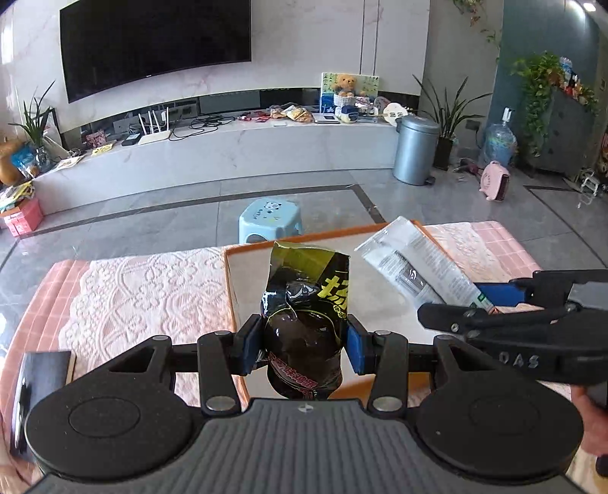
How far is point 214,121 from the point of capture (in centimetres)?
154.4

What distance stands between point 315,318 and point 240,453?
7.8 centimetres

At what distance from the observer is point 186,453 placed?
0.045 metres

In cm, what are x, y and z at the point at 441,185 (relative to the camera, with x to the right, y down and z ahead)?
(85.8, -44.4, 163.1)

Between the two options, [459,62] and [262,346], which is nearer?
[262,346]

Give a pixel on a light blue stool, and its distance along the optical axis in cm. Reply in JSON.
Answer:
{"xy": [269, 220], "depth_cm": 103.2}

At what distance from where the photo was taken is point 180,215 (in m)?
1.322

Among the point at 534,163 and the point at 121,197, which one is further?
the point at 534,163

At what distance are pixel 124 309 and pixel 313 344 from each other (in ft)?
1.375

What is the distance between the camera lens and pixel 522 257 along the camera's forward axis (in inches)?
20.85

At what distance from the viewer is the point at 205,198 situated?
4.696 ft

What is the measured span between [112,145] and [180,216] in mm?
742

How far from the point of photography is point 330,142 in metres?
1.561

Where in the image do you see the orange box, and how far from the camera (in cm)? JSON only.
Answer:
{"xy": [230, 288], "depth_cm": 32.0}

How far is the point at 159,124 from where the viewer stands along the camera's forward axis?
1414 mm

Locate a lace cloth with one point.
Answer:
[151,288]

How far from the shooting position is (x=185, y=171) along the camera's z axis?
4.847ft

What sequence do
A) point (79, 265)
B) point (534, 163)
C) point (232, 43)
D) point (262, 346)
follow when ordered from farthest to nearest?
point (534, 163) > point (232, 43) > point (79, 265) > point (262, 346)

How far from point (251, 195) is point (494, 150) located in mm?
1958

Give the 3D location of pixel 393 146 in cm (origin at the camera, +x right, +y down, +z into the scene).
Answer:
(54.8, -68.1, 164.1)

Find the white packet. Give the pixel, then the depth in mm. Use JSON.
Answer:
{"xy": [414, 262], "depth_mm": 188}
